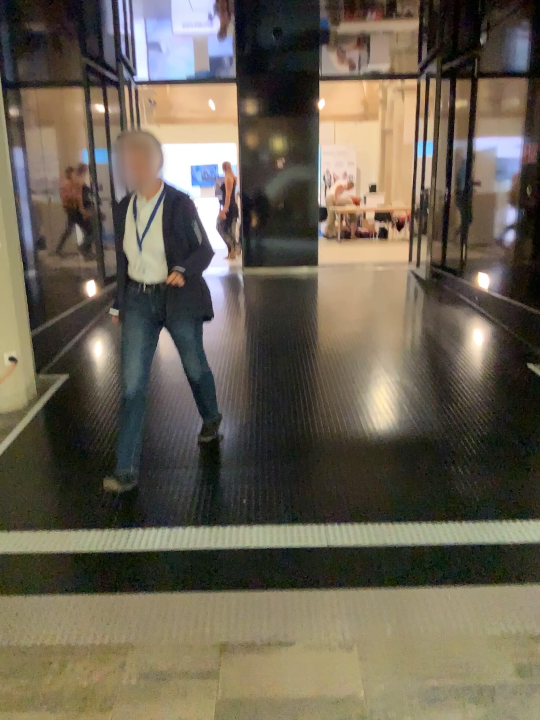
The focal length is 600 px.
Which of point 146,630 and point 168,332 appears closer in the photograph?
point 146,630

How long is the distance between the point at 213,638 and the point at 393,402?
7.44 ft

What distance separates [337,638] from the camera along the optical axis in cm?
207

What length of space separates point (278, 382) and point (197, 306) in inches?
59.7

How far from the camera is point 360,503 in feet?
9.45

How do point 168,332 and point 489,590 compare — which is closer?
point 489,590

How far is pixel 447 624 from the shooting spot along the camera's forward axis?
6.97ft

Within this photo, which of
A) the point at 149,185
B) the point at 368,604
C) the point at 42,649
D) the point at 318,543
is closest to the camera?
the point at 42,649

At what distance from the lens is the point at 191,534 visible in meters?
2.63

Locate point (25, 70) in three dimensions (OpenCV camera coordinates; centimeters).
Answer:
(-186, -217, 453)

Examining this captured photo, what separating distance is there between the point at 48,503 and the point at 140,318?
1.04 meters

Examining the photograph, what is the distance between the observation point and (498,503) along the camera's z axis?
2.86 metres

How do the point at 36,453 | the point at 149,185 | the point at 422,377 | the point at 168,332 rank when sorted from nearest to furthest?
the point at 149,185 < the point at 168,332 < the point at 36,453 < the point at 422,377

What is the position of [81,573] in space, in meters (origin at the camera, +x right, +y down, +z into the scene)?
(-0.77, 0.87, 2.43)

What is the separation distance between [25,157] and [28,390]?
1746 mm

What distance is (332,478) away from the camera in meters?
3.12

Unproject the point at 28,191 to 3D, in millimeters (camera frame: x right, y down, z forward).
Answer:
(-1827, -1253, 4508)

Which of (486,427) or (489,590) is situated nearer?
(489,590)

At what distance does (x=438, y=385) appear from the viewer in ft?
13.7

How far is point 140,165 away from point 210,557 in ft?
5.93

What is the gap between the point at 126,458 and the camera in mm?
2947

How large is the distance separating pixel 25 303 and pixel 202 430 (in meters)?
1.88

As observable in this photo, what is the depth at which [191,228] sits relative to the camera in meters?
2.79
